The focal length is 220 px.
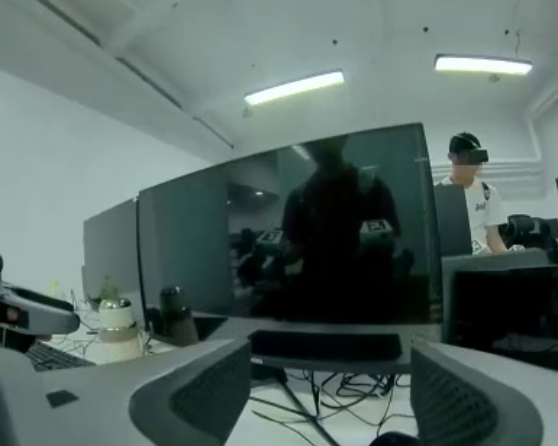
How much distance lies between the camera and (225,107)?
360.5 cm

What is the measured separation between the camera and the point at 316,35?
2.15 m

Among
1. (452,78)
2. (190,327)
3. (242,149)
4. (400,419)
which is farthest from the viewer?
(242,149)

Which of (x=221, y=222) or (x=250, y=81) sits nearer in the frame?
(x=221, y=222)

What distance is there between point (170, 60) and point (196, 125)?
3.930 feet

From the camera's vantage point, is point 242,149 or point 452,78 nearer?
point 452,78

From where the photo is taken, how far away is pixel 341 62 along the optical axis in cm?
236.1

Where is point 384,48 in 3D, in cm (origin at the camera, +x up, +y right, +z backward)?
(217.8, 118.3, -208.7)

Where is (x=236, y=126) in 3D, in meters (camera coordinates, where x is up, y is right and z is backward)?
(1.843, -0.843, -4.113)

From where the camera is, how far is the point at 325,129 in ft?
11.90

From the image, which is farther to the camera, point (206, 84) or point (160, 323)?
point (206, 84)

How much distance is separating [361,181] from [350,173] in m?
0.02

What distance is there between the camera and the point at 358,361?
0.893 feet

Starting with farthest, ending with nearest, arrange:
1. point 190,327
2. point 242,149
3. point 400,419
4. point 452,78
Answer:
point 242,149 → point 452,78 → point 190,327 → point 400,419

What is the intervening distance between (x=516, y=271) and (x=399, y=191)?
300 millimetres

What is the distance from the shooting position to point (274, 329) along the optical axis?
33.8 cm

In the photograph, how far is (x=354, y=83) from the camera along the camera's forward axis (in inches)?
108.19

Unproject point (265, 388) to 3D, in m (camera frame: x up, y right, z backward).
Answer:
(-0.344, -0.040, -0.395)

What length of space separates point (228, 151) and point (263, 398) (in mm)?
4542

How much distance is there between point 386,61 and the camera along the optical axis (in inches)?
85.27

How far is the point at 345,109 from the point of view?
3321 mm

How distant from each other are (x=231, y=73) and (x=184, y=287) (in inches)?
130.12

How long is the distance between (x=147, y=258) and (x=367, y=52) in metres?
3.09
